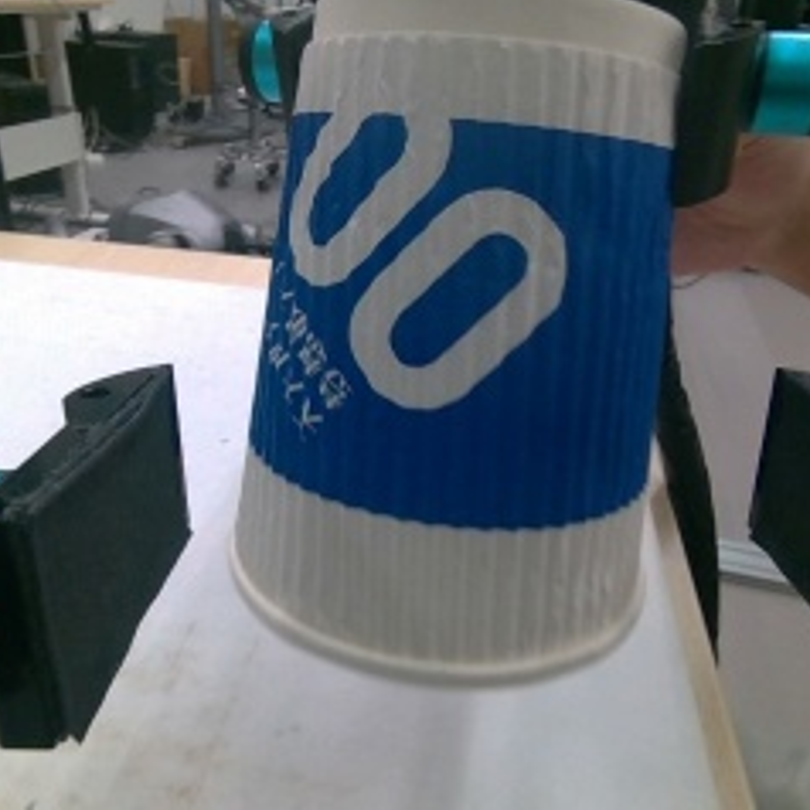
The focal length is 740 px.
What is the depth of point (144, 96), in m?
3.710
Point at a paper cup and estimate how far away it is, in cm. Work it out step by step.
Position in the image: (440, 542)
Endpoints: (266, 316), (659, 350)
Apparent size = sqrt((659 - 266)^2 + (350 - 316)^2) = 394 px
True size ≈ 5.7 cm
Depth = focal length * true size / apparent size = 740 * 5.7 / 394 = 10.7 cm
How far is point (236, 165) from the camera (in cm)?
338.9
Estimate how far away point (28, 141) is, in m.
2.313
